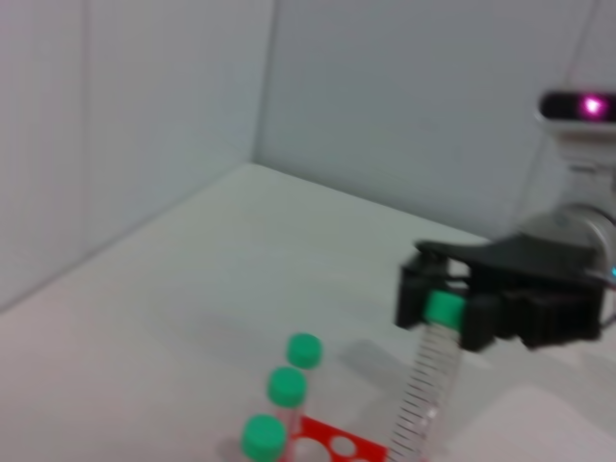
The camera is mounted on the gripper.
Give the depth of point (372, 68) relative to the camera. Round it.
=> Around 78 cm.
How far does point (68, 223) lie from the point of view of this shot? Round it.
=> About 52 cm.
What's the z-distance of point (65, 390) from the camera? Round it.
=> About 42 cm from the camera.
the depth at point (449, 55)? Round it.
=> Close to 74 cm.
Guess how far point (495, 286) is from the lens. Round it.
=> 34 cm from the camera.
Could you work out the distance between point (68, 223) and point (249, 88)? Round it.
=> Somewhere around 34 cm.
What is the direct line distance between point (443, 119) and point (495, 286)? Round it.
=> The distance is about 48 cm.
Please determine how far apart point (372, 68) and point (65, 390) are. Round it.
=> They're about 55 cm apart.
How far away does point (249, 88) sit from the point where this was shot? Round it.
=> Roughly 77 cm from the viewpoint.
